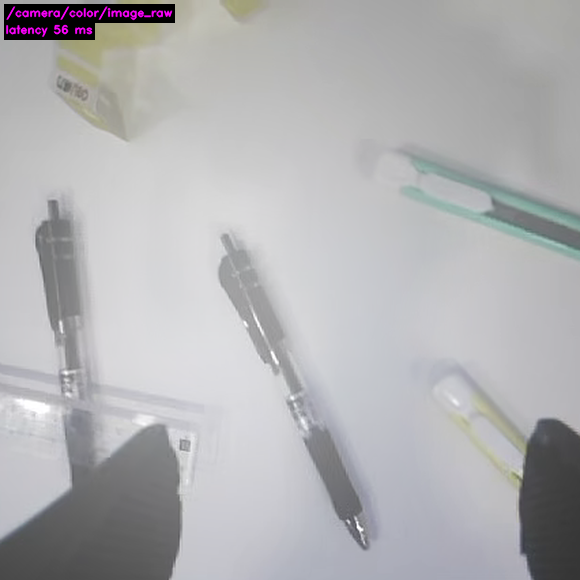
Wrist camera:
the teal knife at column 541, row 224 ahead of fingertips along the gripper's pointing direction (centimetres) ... 15.4
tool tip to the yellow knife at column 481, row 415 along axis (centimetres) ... 12.8
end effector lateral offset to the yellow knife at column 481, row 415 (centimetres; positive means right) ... 5.7
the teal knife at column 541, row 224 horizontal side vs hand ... right
